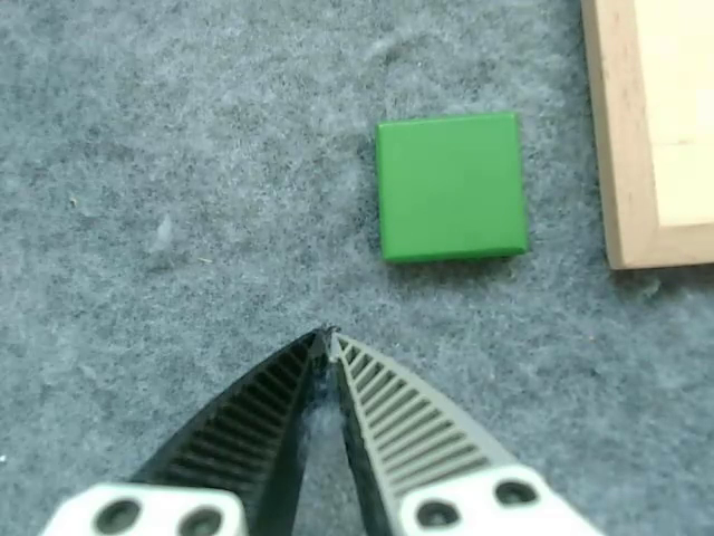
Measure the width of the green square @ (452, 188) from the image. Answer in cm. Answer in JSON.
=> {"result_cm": 3.4}
